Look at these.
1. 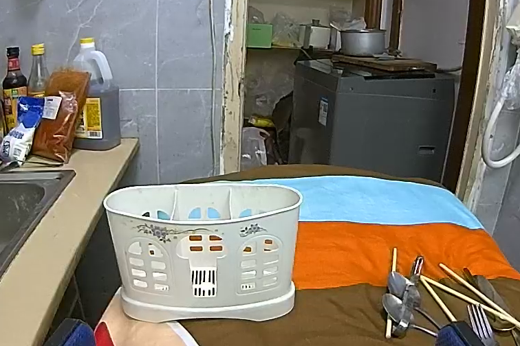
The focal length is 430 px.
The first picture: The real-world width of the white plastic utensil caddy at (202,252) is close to 7 inches.
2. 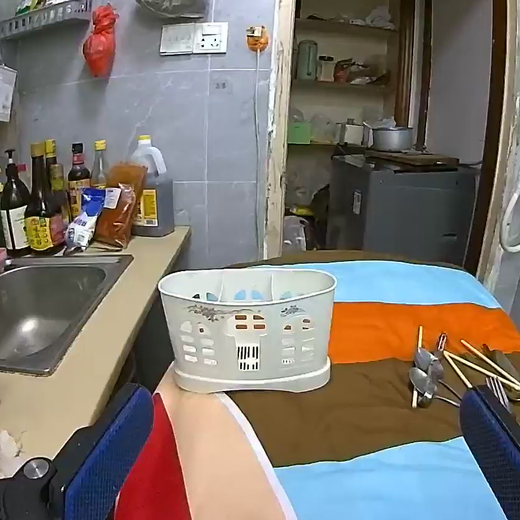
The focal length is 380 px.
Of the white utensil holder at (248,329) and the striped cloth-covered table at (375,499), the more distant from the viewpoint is the white utensil holder.
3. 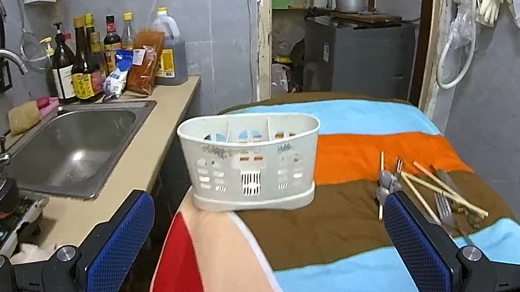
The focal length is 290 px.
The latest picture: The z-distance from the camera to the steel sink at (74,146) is 28 inches.
